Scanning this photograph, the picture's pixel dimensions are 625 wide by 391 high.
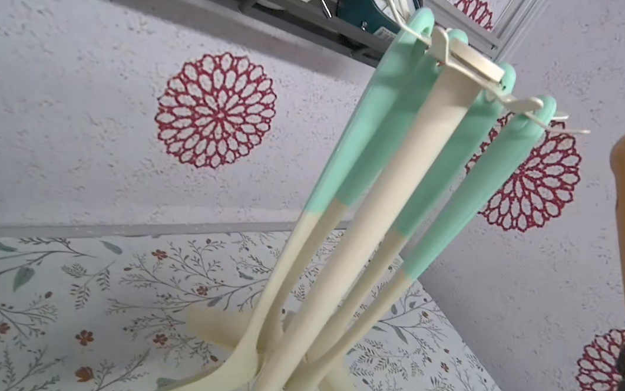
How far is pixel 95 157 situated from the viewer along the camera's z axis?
1.660 ft

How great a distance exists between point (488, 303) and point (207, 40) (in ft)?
2.143

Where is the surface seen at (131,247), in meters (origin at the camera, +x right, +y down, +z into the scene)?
(-0.231, 0.065, 0.531)

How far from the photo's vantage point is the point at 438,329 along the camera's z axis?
68.0 cm

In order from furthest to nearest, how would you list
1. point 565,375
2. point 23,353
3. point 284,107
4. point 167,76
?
point 565,375
point 284,107
point 167,76
point 23,353

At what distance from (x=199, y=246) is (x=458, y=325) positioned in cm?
54.2

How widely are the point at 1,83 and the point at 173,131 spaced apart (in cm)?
16.9

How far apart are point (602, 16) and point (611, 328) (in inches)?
18.30

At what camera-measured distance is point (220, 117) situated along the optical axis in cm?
55.2

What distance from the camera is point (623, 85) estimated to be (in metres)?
0.583

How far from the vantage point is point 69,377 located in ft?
1.264

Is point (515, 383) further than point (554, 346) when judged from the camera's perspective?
Yes

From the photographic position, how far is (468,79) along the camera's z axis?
14.2 cm

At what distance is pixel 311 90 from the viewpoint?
58.9 cm

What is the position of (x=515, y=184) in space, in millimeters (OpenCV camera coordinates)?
(380, -17, 711)

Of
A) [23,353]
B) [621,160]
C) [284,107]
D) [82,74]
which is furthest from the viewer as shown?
[284,107]

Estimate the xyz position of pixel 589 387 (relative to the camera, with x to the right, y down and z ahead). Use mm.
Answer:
(466, 302, 604)

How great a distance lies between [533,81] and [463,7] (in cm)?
18.1

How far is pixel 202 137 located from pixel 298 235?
39.7 cm

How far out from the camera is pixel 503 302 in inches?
28.49

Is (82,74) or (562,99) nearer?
(82,74)

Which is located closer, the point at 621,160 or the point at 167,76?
the point at 621,160

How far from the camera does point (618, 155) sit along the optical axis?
13.1 centimetres
